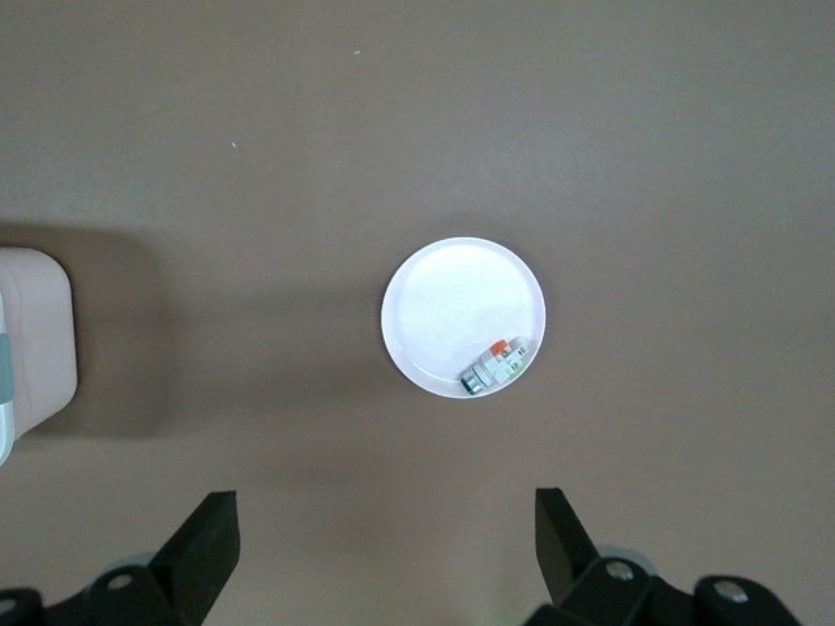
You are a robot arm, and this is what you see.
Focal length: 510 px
### The white plate — how wide is it in reality? Tell me briefly.
About 185 millimetres across.

### I'd like the distance from the camera to the white plate. Tell me briefly.
It's 579 millimetres away.

